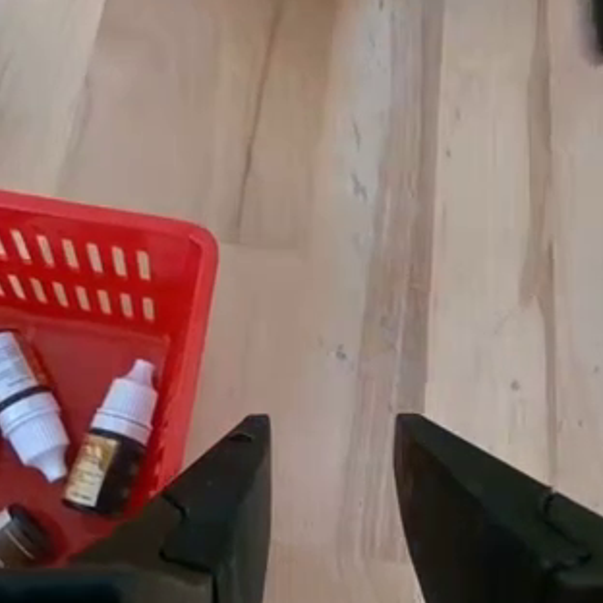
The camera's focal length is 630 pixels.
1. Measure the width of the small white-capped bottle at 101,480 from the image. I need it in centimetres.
1.7 centimetres.
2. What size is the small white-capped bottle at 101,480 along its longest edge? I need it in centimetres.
4.6 centimetres.
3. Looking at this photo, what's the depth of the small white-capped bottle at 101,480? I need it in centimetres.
17.7 centimetres.
